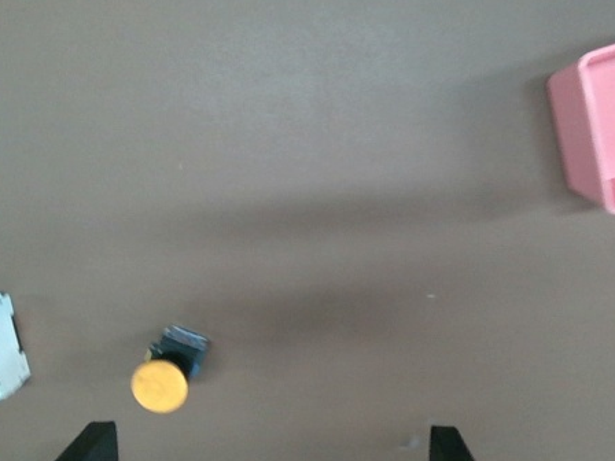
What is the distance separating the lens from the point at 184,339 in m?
0.434

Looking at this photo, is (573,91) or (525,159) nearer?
(573,91)

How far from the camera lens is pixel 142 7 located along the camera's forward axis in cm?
40.8

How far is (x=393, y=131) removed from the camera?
0.419 m

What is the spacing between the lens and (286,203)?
430mm

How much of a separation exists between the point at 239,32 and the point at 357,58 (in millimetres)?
92

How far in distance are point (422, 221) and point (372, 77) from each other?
0.120 m

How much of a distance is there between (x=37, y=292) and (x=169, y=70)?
0.711 feet

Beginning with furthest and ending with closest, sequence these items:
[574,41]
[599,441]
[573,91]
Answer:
[599,441] > [574,41] > [573,91]

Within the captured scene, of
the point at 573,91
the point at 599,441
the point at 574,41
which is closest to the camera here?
the point at 573,91

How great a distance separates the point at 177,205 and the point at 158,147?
48mm

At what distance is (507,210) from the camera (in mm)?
427

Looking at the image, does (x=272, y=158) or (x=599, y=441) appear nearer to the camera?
(x=272, y=158)

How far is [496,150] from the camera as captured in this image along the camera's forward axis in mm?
420

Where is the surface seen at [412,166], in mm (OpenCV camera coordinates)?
(83, -51, 423)

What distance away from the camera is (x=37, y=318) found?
452 millimetres

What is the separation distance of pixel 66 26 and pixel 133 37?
0.052 m

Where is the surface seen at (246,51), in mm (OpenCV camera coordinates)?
(-47, -137, 412)

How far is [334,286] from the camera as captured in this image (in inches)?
17.34

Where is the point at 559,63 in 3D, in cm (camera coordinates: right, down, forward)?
(19.4, -12.8, 40.8)

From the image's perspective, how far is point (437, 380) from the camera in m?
0.453

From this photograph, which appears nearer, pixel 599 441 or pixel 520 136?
pixel 520 136

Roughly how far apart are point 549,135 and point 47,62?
15.62 inches
